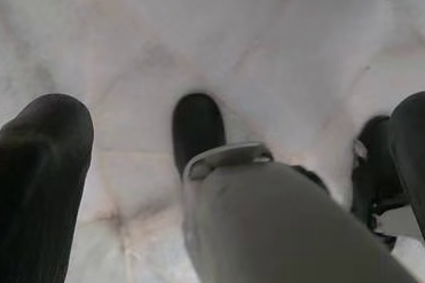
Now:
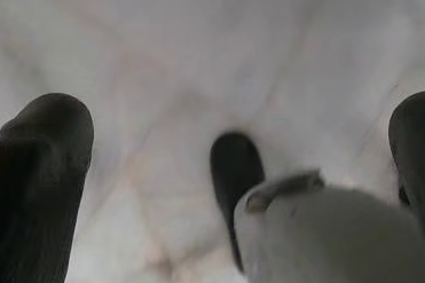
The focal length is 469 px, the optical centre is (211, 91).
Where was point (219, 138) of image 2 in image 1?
[184, 97]
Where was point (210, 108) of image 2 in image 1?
[179, 67]
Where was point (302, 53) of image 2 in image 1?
[279, 23]
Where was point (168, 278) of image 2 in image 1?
[117, 232]
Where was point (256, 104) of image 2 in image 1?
[226, 69]
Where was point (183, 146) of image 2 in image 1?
[148, 102]
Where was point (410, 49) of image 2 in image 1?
[387, 33]
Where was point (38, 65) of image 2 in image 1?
[6, 2]
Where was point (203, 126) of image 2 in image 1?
[170, 85]
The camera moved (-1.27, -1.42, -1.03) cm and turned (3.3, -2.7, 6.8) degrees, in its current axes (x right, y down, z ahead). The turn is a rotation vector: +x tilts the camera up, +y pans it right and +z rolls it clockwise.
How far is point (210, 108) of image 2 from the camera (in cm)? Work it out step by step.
Match in image 1: (179, 67)
Lens distortion: small
Corrected for the turn = (179, 67) rotated by (-3.3, 2.7, -6.8) degrees = (200, 97)
Disparity in y = 97 - 108 = -11 px
Pixels from centre = 97 - 91 = 6 px
Depth = (focal length × move down - pixels from centre × move ahead) / disparity = (469 × (-1.42) - 6 × (-1.03)) / (-11) = (-665.98 - (-6.18)) / (-11) = -659.8 / (-11) = 60.0 cm
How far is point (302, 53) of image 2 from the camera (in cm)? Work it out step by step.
Match in image 1: (279, 23)
Lens distortion: small
Corrected for the turn = (279, 23) rotated by (-3.3, 2.7, -6.8) degrees = (294, 41)
Disparity in y = 41 - 53 = -12 px
Pixels from centre = 41 - 91 = -50 px
Depth = (focal length × move down - pixels from centre × move ahead) / disparity = (469 × (-1.42) - (-50) × (-1.03)) / (-12) = (-665.98 - 51.5) / (-12) = -717.48 / (-12) = 59.8 cm
